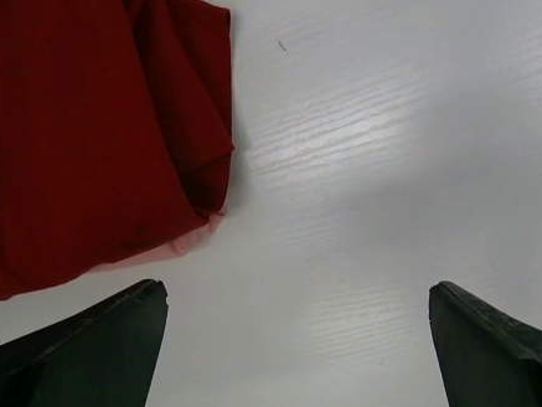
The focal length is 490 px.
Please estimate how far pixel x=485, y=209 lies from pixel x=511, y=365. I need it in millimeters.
My estimate is 199 mm.
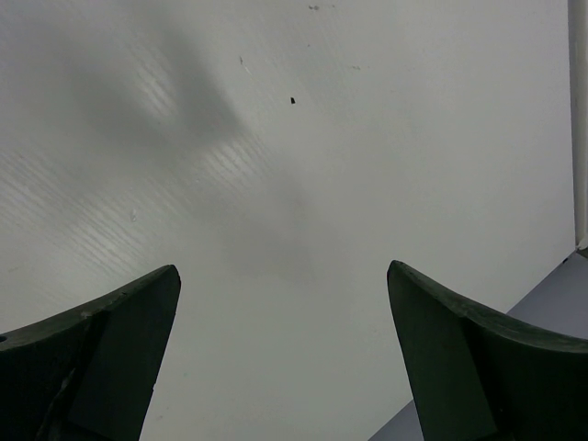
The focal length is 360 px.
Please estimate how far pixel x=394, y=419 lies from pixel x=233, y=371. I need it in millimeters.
My estimate is 291 mm.
